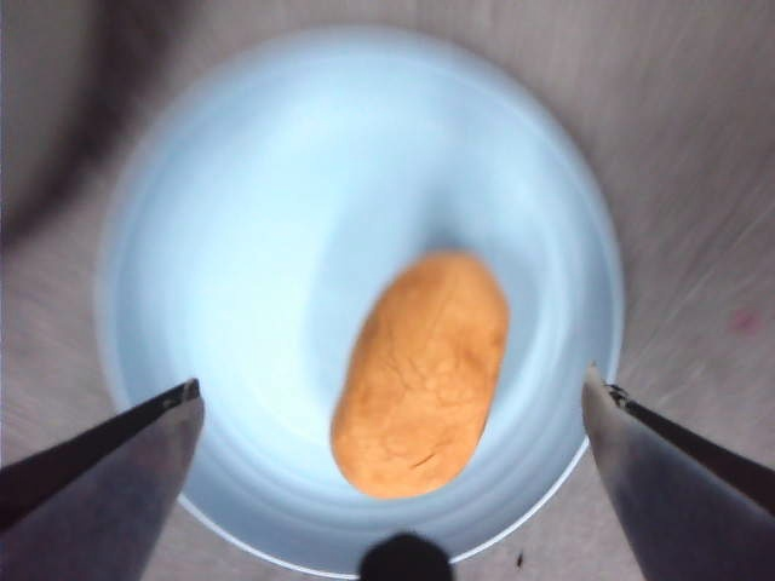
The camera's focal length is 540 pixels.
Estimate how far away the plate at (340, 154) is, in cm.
22.3
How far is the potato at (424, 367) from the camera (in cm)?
18.2
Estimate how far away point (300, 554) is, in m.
0.213
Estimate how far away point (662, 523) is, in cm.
10.2
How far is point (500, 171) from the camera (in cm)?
22.3
